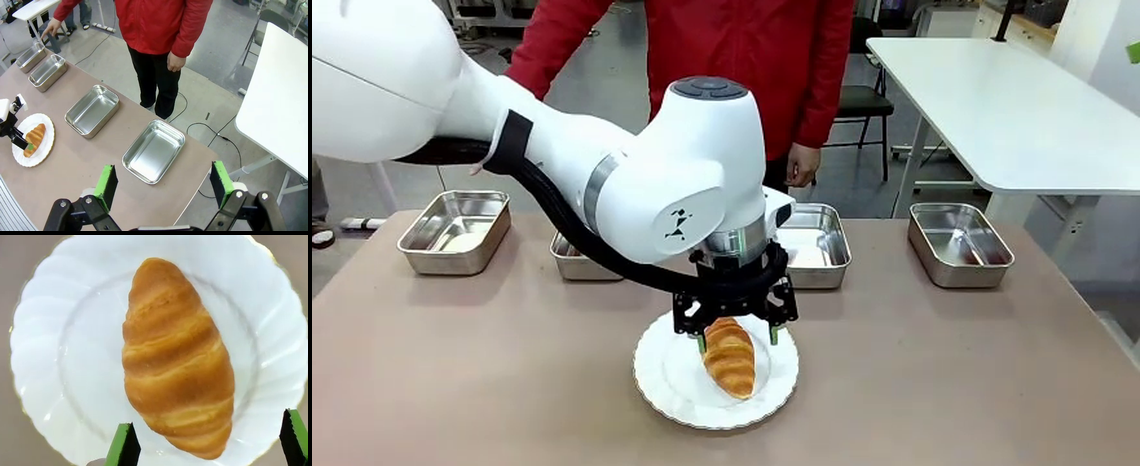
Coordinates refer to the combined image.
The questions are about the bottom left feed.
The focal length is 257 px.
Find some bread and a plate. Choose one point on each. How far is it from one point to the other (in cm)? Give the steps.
Bread: at (177, 358), depth ≈ 13.7 cm
Plate: at (54, 319), depth ≈ 15.5 cm
Gap across the image ≈ 8.7 cm
Depth gap = 15.5 - 13.7 = 1.8 cm
Distance = √(gap across the image² + depth gap²) = √(8.7² + 1.8²) = 8.9 cm
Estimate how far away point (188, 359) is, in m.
0.138
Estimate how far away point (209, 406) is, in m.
0.144
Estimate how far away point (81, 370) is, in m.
0.172
